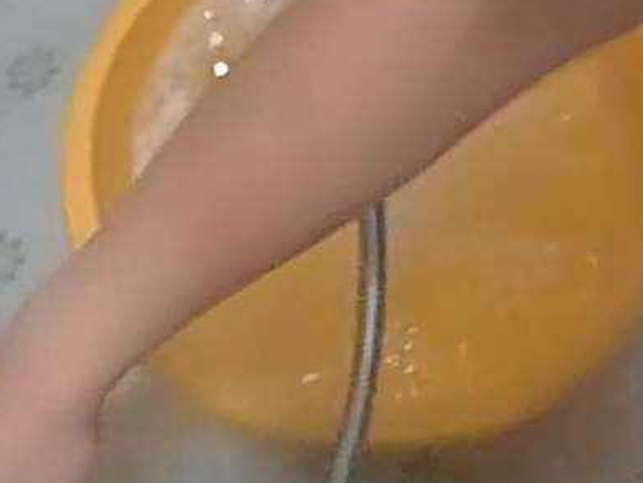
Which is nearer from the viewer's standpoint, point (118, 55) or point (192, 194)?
point (192, 194)

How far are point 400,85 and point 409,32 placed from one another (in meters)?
0.016

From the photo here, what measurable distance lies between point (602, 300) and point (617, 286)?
12mm

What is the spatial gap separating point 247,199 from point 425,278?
11.99 inches

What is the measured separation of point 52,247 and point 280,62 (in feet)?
1.432

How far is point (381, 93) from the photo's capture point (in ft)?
1.031

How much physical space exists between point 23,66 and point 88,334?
46.3cm

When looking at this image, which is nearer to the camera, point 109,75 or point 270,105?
point 270,105

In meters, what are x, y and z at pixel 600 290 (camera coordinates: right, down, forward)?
(0.166, 0.029, 0.606)

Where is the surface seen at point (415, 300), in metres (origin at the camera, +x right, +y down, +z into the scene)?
(0.057, 0.035, 0.619)

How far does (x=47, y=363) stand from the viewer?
1.253 feet

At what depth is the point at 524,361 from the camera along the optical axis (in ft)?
1.986

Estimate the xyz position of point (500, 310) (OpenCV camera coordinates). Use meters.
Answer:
(0.107, 0.041, 0.613)

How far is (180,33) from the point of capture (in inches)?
24.25

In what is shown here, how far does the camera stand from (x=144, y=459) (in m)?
0.629

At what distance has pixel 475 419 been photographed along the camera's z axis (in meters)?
0.603

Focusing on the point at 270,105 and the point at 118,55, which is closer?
the point at 270,105

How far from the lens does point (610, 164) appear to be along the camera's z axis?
2.005 feet

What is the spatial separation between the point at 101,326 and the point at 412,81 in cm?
14.1

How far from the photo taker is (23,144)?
75.6 cm

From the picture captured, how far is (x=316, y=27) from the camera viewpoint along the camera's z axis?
1.044 ft
